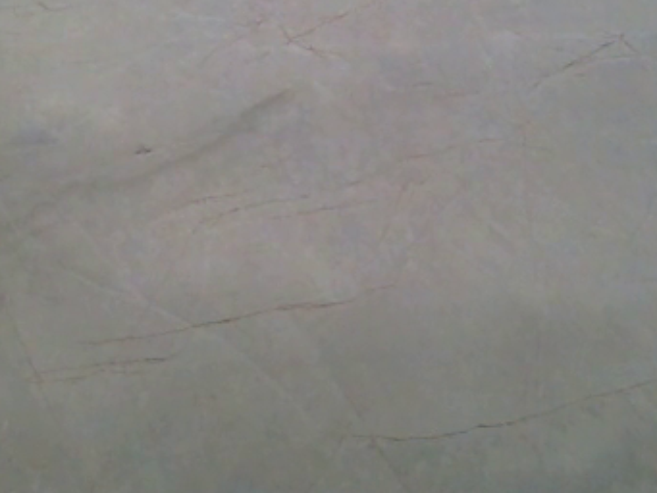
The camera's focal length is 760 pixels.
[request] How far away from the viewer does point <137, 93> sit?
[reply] About 22.0 cm.
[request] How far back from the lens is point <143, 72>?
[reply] 22.4 cm or so.
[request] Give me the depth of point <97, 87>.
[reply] It's about 22.1 cm away.
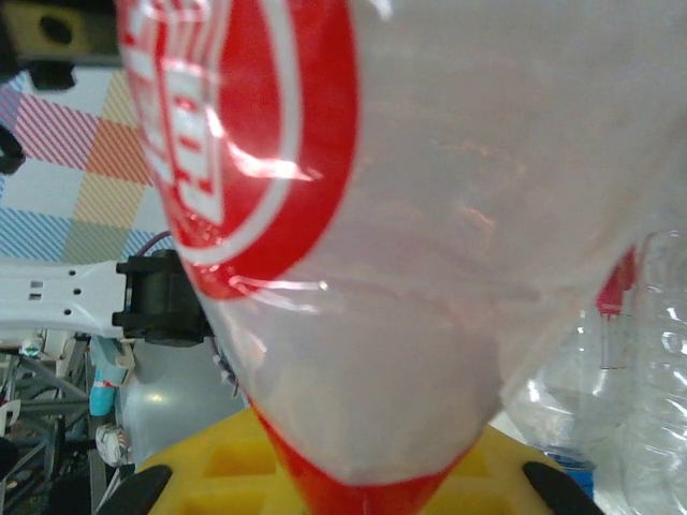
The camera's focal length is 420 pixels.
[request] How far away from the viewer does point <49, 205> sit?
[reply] About 60.7 cm.
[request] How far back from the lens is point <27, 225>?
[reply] 60.9 cm or so.
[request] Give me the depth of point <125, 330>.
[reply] It's about 36.7 cm away.
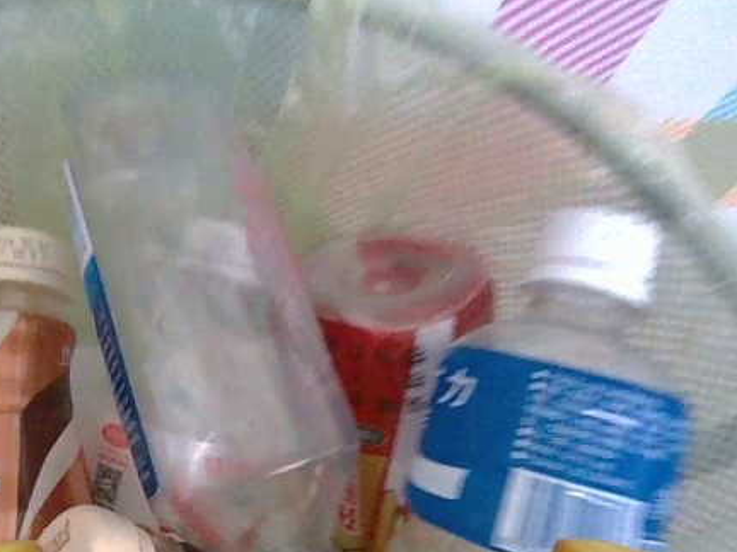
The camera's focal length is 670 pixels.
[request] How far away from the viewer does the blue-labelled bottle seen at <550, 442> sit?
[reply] About 15.1 cm.
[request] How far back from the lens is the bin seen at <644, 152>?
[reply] 19.2 cm or so.
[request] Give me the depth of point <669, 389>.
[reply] It's about 16.2 cm away.
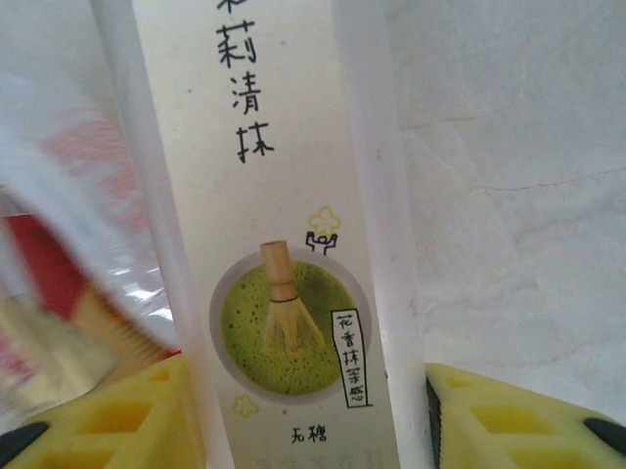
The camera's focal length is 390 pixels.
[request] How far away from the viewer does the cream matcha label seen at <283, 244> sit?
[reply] About 6.4 cm.
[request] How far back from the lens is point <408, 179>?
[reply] 18.2 cm or so.
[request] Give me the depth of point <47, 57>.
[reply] It's about 20.9 cm away.
